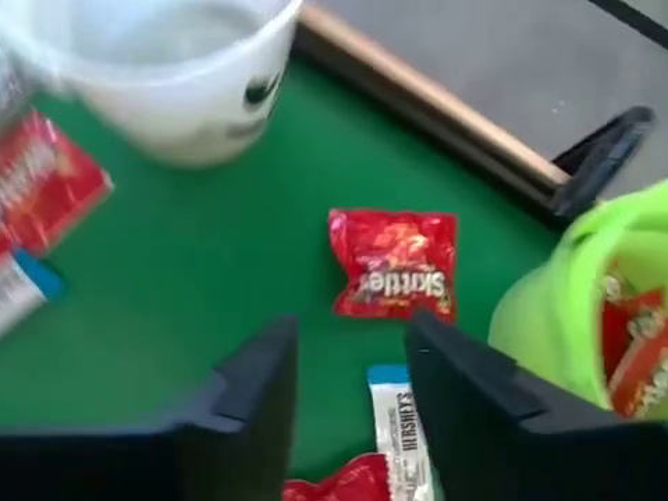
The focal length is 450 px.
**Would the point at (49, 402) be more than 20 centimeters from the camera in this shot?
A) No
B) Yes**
B) Yes

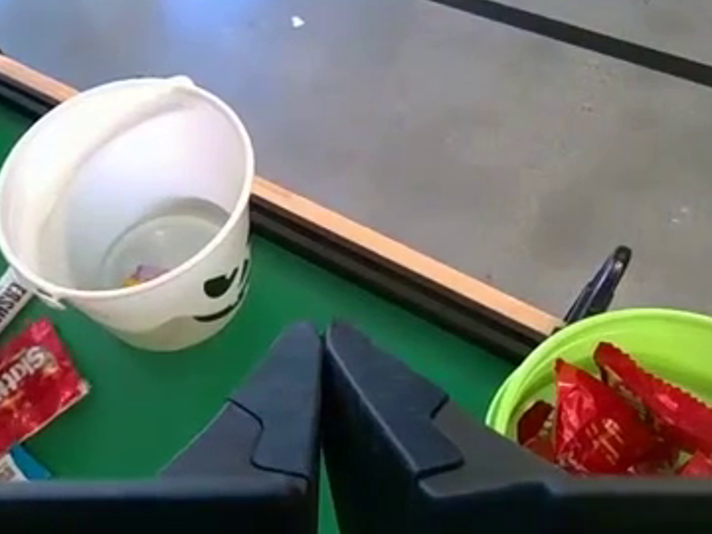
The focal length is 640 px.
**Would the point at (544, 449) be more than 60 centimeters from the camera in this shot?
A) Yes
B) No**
B) No

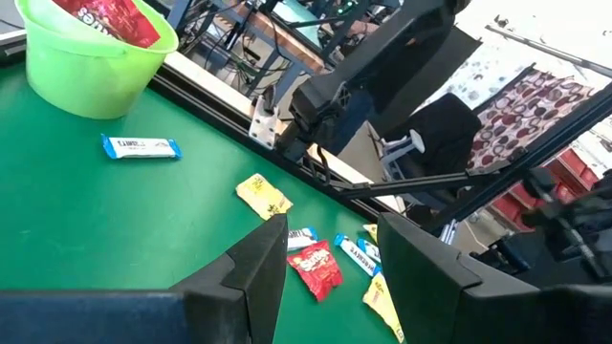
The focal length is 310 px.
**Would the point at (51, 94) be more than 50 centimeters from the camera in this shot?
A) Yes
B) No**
B) No

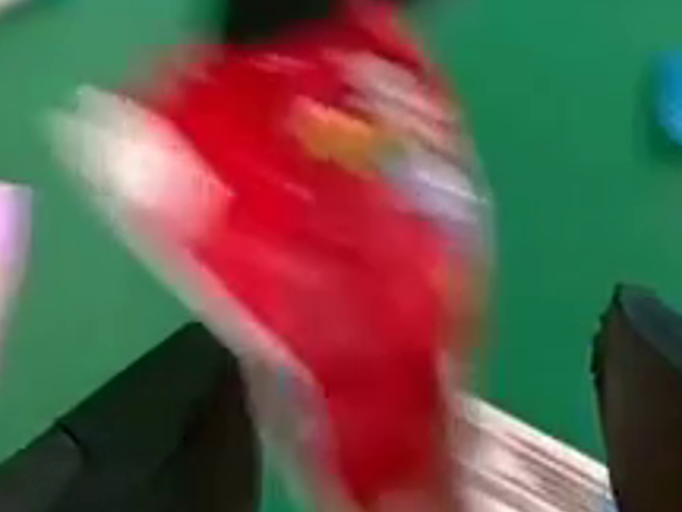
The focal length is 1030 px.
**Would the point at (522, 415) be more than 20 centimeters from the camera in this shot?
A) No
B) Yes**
B) Yes

